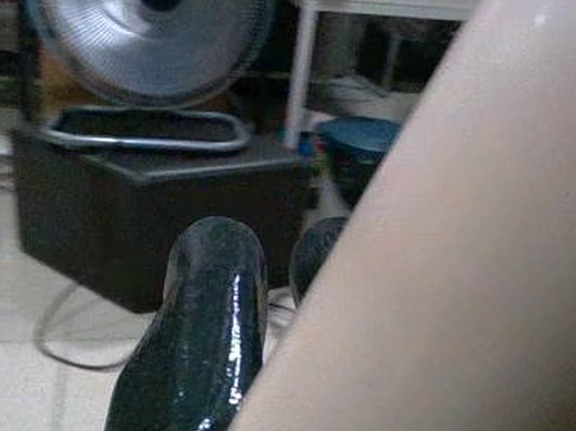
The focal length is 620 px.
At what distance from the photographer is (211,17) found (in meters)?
1.067

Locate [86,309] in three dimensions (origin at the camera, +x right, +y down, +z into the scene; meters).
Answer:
(-0.366, 0.170, 1.102)

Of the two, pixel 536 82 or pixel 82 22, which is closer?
pixel 536 82

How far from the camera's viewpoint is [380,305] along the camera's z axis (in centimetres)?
6.6

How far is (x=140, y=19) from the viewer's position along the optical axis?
1032 mm

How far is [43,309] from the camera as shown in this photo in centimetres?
108.7

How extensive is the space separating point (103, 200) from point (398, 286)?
1033 mm

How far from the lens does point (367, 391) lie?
2.66 inches

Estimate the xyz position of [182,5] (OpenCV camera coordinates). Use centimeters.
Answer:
(-18.2, -36.0, 104.5)

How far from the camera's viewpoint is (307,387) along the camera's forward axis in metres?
0.073

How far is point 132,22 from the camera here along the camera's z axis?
1029mm

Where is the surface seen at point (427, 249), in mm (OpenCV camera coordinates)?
(14, 3, 62)

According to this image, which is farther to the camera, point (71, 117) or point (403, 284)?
point (71, 117)

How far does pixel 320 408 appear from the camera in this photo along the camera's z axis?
0.072 m

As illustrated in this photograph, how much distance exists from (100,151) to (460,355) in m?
1.063

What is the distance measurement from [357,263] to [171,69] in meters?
1.063

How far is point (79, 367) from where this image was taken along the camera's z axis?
977 mm

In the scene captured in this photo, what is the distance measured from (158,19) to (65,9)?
15.5cm

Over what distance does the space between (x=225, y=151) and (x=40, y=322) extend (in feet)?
1.455

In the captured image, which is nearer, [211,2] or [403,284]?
[403,284]
